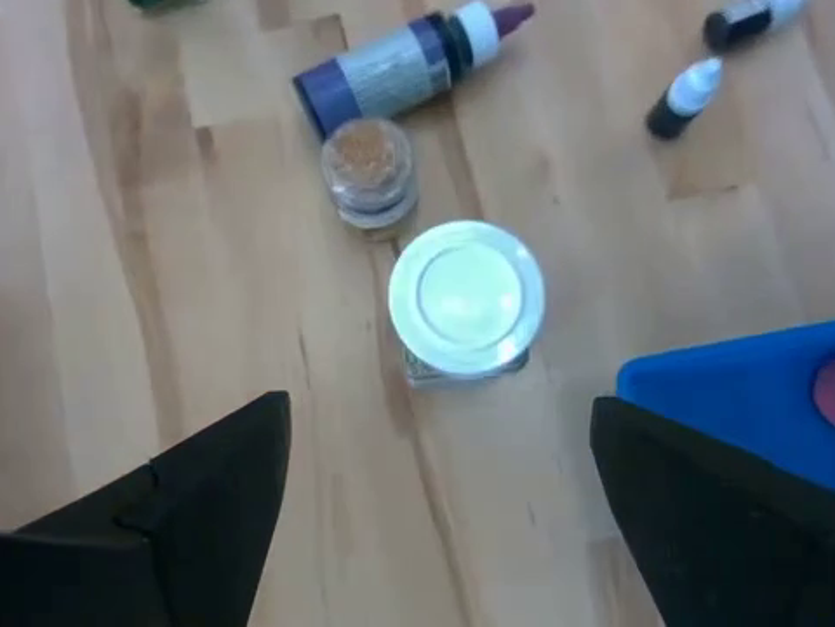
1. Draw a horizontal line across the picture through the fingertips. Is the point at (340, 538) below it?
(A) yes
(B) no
(A)
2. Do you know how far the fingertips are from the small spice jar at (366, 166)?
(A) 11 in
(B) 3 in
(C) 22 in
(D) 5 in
(D)
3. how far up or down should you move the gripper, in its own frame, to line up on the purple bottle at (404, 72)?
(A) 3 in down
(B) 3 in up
(B)
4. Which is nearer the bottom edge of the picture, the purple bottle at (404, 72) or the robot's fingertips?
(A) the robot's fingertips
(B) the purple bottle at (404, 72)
(A)
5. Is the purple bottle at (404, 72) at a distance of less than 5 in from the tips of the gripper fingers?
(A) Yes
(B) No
(B)
